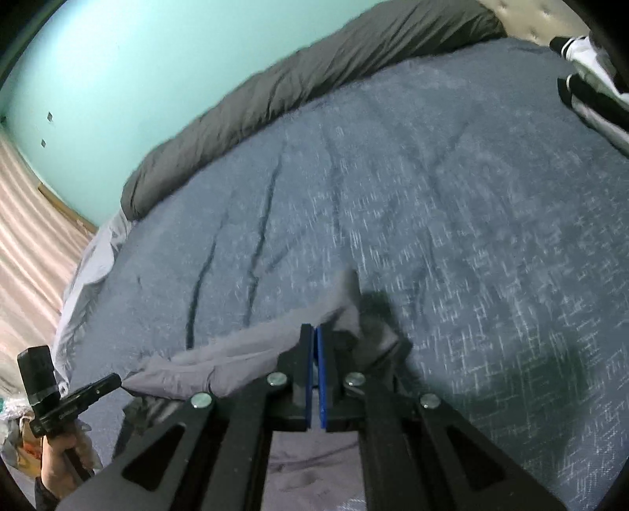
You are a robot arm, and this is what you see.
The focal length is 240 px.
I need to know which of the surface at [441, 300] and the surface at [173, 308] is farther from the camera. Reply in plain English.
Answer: The surface at [173, 308] lies farther out.
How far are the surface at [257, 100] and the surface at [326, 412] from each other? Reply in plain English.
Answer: I get 843 mm.
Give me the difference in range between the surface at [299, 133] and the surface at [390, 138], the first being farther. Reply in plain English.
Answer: Looks like 203 mm.
